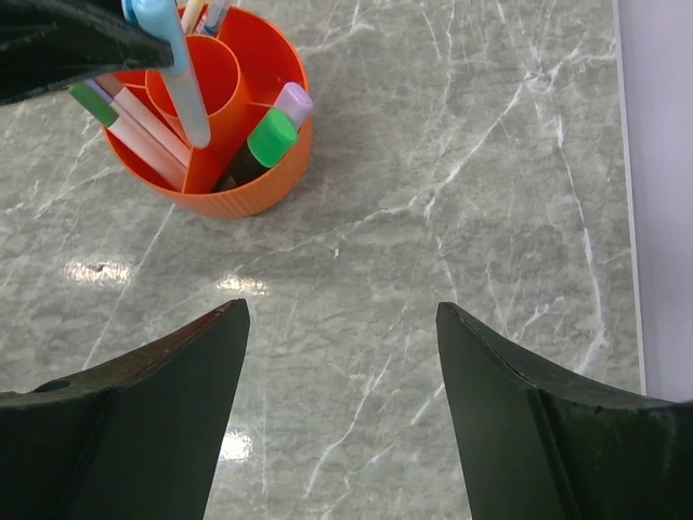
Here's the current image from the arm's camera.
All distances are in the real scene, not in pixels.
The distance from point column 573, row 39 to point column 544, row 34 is 2.9 centimeters.
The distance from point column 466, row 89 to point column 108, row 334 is 39.5 centimeters.
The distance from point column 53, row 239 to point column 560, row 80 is 49.7 centimeters.
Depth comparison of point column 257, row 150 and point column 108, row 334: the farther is point column 108, row 334.
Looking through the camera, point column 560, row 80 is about 40.4 centimeters away.
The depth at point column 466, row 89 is 40.4 centimeters.
